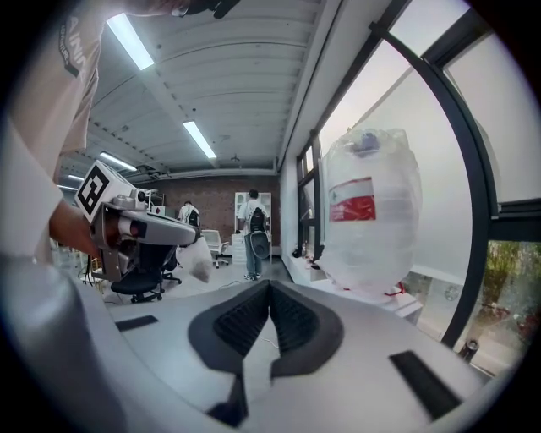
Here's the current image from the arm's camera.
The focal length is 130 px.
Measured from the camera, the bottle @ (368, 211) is 0.24 meters away.
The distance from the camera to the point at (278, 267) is 2.97 meters.
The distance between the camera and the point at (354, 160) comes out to 0.28 meters.
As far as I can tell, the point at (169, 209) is 3.32 meters from the camera.
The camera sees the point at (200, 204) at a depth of 3.66 meters.
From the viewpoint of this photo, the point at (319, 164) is 1.84 meters away.
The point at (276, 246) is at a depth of 3.80 meters.
